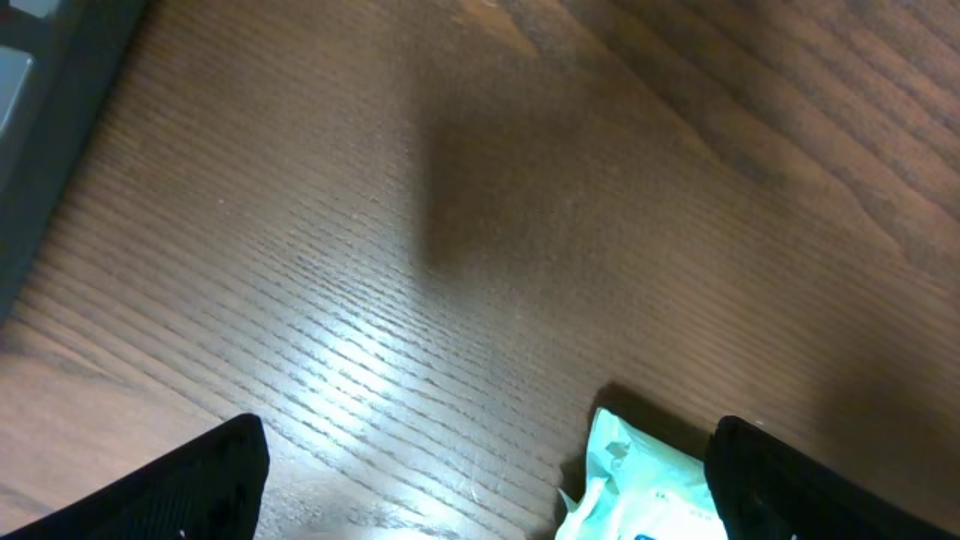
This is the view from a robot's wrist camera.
[request] Report fingertip-to-pale green plastic packet range.
[reply] 0.120m
